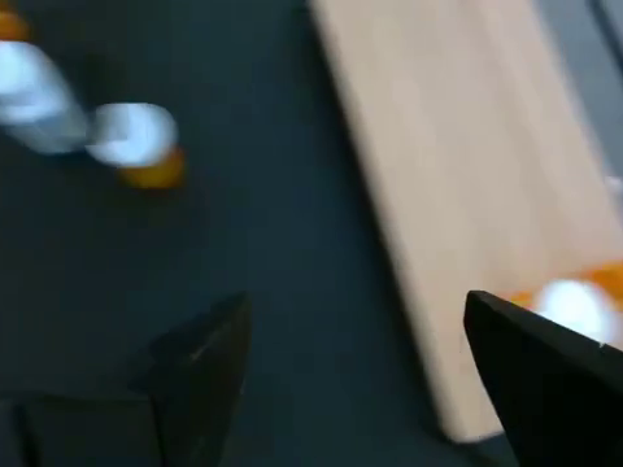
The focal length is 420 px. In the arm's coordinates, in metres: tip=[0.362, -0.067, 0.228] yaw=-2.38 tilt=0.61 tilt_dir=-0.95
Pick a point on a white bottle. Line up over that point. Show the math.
White bottle: at (4, 71)
Going straight down, the gripper lands at: (299, 329)
Error right in the picture ≈ -0.200 m
Error up in the picture ≈ 0.159 m
Picture right, in the arm's axes = (cos(yaw), sin(yaw)) = (cos(-2.38), sin(-2.38)) = (-0.724, -0.690)
Picture up, in the arm's axes = (-sin(yaw), cos(yaw)) = (0.690, -0.724)
Move = error right × picture right + error up × picture up = -0.200 × (-0.724, -0.690) + 0.159 × (0.690, -0.724) = (0.255, 0.023) m
Goal = tip + move = (0.362, -0.067) + (0.255, 0.023) = (0.617, -0.044) m
Distance to move = √(0.255² + 0.023²) = 0.256 m
Already lined up (within 0.02 m)? 0.256 ≥ 0.02, so no
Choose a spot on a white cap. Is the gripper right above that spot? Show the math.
White cap: at (136, 130)
Going straight down, the gripper lands at: (299, 329)
Error right in the picture ≈ -0.119 m
Error up in the picture ≈ 0.132 m
Picture right, in the arm's axes = (cos(yaw), sin(yaw)) = (cos(-2.38), sin(-2.38)) = (-0.724, -0.690)
Picture up, in the arm's axes = (-sin(yaw), cos(yaw)) = (0.690, -0.724)
Move = error right × picture right + error up × picture up = -0.119 × (-0.724, -0.690) + 0.132 × (0.690, -0.724) = (0.177, -0.013) m
Goal = tip + move = (0.362, -0.067) + (0.177, -0.013) = (0.539, -0.080) m
Distance to move = √(0.177² + (-0.013)²) = 0.177 m
Lined up (within 0.02 m)? 0.177 ≥ 0.02, so no
